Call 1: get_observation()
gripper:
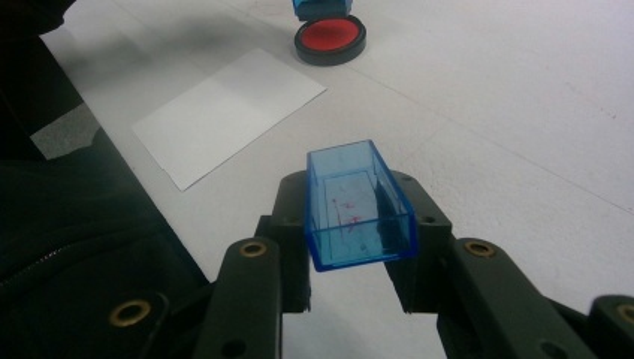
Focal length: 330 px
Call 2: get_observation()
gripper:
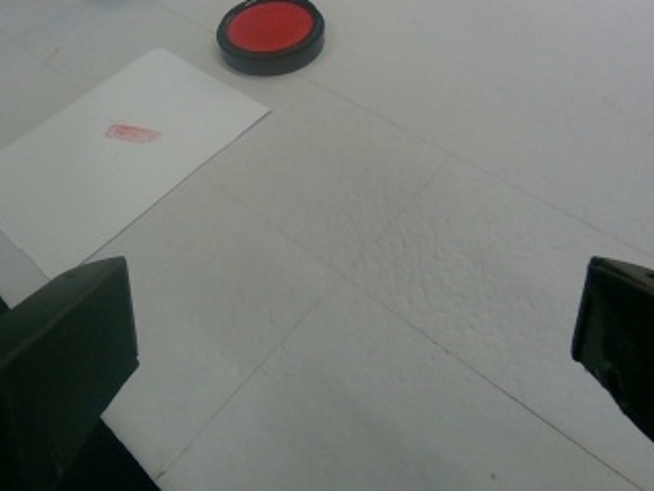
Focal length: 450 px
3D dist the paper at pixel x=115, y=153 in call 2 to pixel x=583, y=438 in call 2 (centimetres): 26
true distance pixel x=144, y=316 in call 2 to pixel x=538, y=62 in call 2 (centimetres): 26
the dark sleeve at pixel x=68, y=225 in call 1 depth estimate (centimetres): 22
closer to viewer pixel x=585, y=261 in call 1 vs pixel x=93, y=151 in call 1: pixel x=585, y=261 in call 1
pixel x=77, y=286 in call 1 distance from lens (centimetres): 20
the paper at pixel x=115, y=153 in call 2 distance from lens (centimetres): 24
